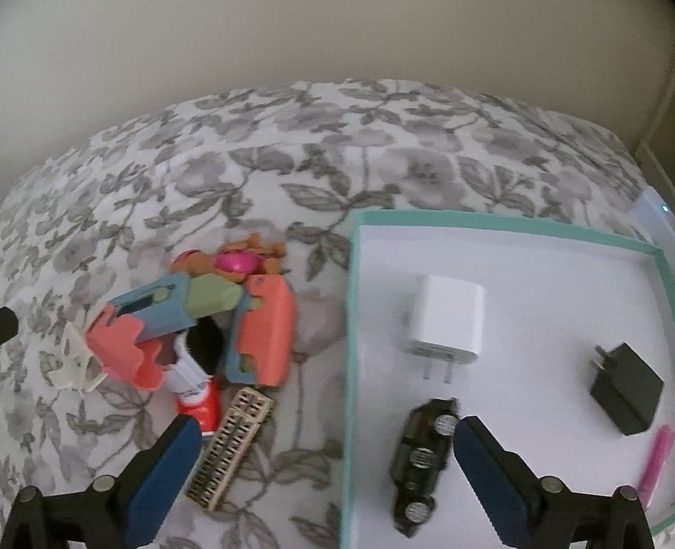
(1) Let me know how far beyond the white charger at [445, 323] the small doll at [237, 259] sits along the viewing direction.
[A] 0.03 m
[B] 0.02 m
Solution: [A]
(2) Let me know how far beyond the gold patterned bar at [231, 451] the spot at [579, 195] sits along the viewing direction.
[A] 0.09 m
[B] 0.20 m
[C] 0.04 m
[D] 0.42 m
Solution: [A]
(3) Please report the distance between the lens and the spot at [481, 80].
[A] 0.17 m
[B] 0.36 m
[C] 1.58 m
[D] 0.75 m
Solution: [B]
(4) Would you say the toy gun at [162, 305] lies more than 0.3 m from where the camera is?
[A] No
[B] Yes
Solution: [A]
